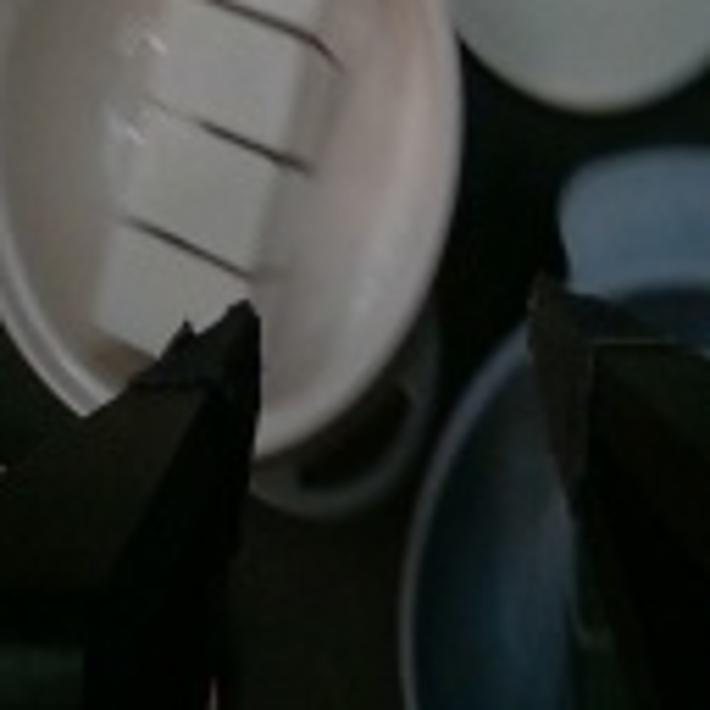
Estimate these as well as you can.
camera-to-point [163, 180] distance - 22.7 cm
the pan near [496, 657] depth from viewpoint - 24.7 cm
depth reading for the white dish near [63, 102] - 23.4 cm
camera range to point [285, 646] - 26.4 cm
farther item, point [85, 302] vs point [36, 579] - point [85, 302]
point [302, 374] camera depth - 24.4 cm
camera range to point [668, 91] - 23.7 cm
